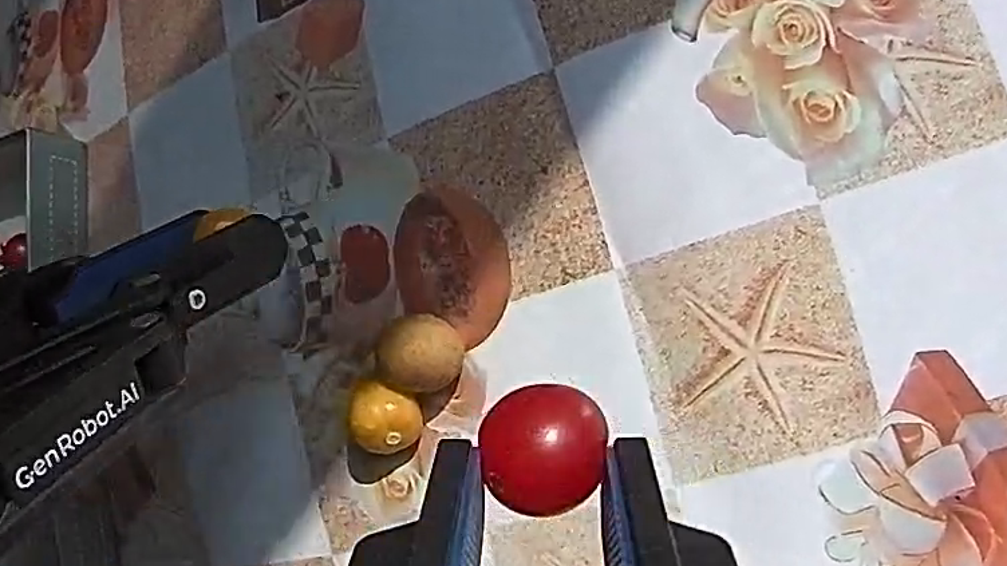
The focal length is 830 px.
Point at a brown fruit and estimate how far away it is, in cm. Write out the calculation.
Pixel: (421, 351)
Opposite edges: (380, 342), (463, 370)
Size in the image = sqrt((463 - 380)**2 + (370 - 342)**2) = 88 px
Physical size ~ 2.6 cm
Distance = focal length * physical size / size in the image = 830 * 2.6 / 88 = 24.5 cm
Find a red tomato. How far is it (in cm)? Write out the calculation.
Pixel: (543, 448)
Opposite edges: (543, 384), (543, 518)
Size in the image = 518 - 384 = 134 px
Physical size ~ 2.0 cm
Distance = focal length * physical size / size in the image = 830 * 2.0 / 134 = 12.4 cm
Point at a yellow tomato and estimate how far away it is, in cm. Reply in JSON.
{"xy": [380, 414], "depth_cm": 24.5}
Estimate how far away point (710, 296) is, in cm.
22.9
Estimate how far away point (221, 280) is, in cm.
19.6
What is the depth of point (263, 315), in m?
0.290
